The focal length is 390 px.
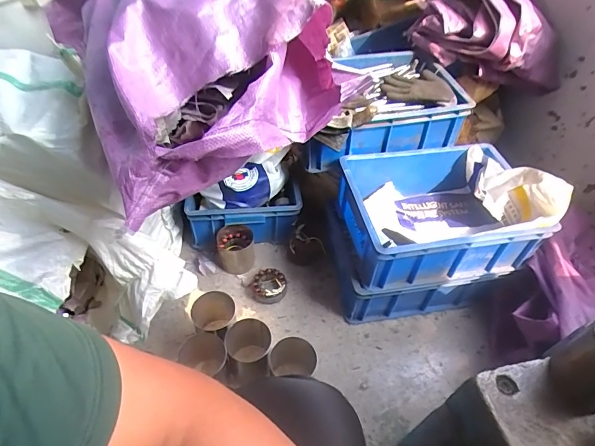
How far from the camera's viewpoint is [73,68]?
27.84 inches

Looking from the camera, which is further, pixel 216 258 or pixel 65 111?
pixel 216 258

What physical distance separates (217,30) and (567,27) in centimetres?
100.6

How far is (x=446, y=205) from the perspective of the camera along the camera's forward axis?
100.0 centimetres

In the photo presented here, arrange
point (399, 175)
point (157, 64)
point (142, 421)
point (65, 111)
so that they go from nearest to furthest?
point (142, 421), point (157, 64), point (65, 111), point (399, 175)

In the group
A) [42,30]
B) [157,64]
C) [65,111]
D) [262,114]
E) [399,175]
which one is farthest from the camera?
[42,30]

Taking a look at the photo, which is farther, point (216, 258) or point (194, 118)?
point (216, 258)

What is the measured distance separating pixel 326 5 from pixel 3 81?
24.80 inches

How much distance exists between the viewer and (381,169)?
946mm

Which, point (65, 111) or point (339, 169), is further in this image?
point (339, 169)

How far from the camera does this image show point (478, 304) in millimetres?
995

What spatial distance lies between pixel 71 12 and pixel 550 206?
1481 millimetres

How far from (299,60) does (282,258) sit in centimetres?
54.4

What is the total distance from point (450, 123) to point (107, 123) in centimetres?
73.2

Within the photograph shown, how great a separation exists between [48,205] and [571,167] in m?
1.277

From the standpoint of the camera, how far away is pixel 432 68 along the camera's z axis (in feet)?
3.338

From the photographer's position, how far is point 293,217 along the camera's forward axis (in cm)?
100.5

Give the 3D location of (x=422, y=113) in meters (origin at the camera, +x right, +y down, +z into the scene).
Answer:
(0.284, -0.250, 0.889)

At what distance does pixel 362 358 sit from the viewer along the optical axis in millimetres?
883

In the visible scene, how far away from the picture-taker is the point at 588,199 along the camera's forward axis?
1049 millimetres

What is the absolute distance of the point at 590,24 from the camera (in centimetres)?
98.6

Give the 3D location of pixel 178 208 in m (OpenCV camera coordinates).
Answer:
(-0.308, -0.036, 1.016)

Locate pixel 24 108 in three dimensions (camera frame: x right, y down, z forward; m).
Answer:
(-0.508, -0.214, 0.728)
